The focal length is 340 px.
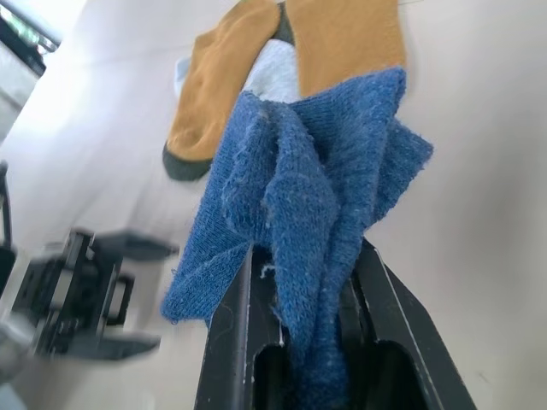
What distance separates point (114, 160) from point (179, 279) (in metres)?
0.31

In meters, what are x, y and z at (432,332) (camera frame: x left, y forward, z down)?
(-0.029, 0.059, 0.023)

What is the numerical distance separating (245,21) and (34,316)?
276 mm

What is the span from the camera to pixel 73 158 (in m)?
0.43

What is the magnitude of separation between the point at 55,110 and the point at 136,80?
211mm

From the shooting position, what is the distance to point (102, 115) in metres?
0.43

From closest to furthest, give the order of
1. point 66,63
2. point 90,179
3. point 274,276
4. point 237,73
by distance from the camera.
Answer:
1. point 274,276
2. point 237,73
3. point 90,179
4. point 66,63

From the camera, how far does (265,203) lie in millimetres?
69

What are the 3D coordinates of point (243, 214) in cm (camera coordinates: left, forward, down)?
(0.6, 7.5, 0.2)

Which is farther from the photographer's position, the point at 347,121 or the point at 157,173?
the point at 157,173

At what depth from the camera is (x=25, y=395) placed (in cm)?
28.9

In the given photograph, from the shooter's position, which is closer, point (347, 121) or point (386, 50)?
point (347, 121)

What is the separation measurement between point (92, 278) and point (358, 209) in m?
0.20

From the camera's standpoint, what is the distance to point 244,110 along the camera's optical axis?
0.10 metres

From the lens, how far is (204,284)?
3.89 inches

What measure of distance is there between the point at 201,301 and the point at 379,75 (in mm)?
77

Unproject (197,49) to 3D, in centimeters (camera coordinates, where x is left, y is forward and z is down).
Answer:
(6.8, 32.1, -14.9)

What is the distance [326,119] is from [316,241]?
0.134 ft

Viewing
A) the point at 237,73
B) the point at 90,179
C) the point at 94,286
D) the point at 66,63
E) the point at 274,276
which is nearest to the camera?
the point at 274,276

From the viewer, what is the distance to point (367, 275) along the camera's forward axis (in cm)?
6.7

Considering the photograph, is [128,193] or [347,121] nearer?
[347,121]

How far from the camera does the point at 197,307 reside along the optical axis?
99 mm

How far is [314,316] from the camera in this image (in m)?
0.06
